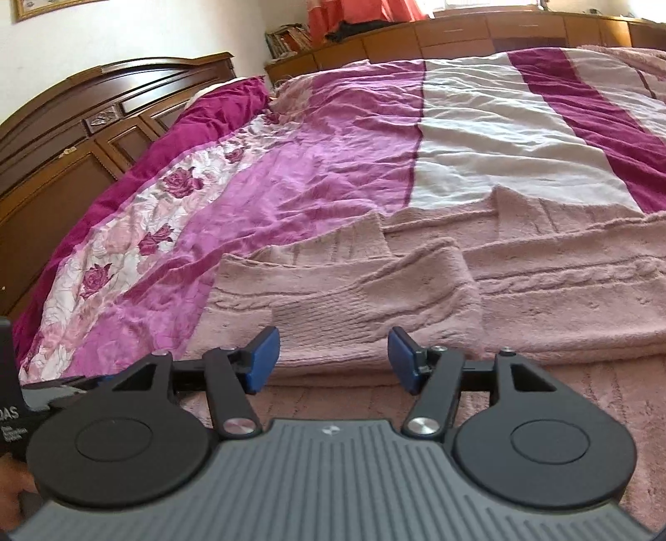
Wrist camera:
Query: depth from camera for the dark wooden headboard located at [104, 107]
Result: I'd say 95 cm.
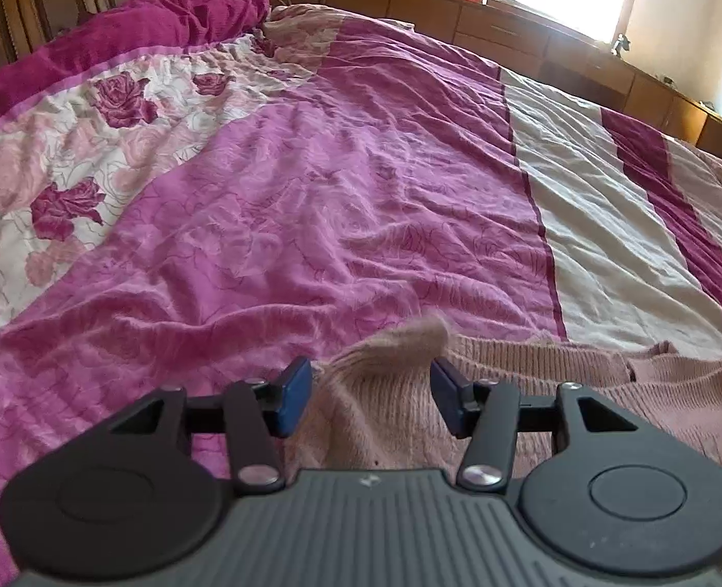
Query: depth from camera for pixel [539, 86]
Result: I'd say 84 cm.
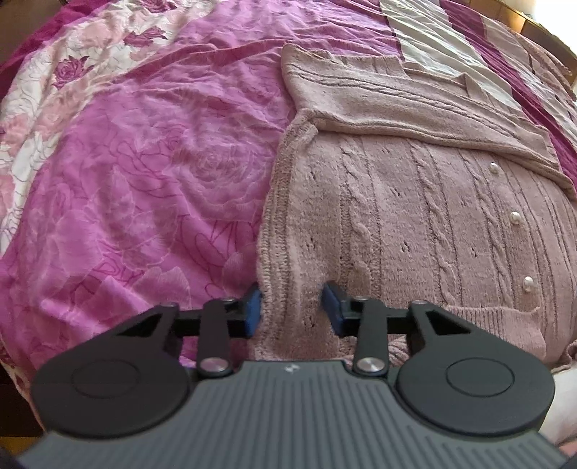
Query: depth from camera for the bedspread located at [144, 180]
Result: I'd say 20 cm.
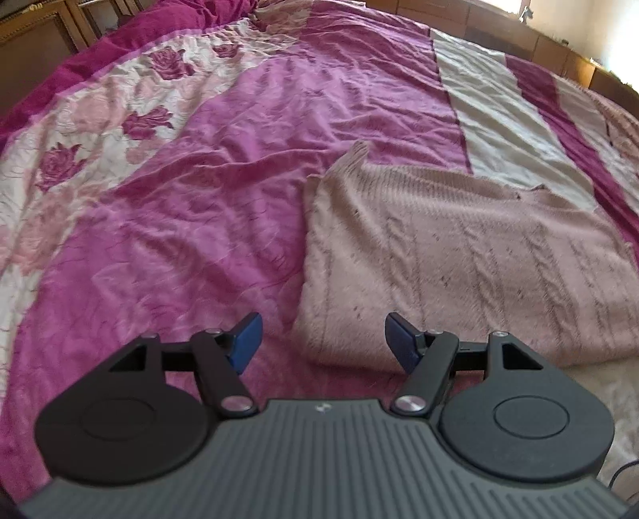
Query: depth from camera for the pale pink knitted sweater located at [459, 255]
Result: I'd say 25 cm.
